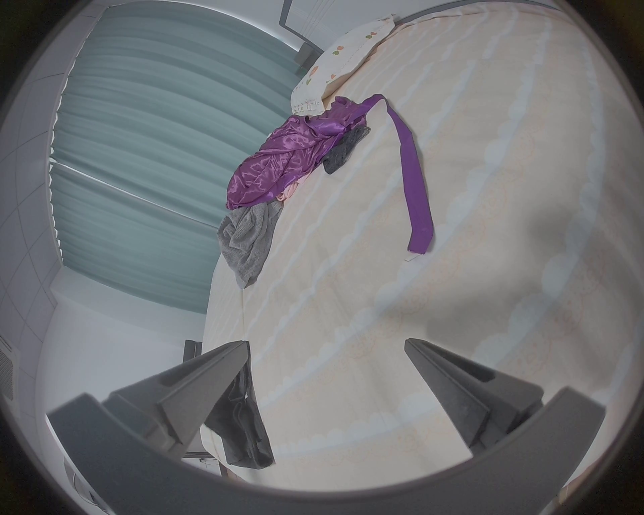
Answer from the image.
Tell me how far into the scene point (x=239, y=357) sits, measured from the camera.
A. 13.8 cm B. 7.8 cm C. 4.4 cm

B

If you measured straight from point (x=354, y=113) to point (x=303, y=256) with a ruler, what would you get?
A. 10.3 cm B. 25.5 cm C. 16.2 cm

B

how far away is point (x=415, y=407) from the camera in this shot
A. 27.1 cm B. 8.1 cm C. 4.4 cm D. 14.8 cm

B

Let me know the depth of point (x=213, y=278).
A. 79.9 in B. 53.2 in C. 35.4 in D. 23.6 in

B

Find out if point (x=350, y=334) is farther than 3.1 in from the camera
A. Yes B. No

A

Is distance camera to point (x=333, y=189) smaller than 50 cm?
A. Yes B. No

A

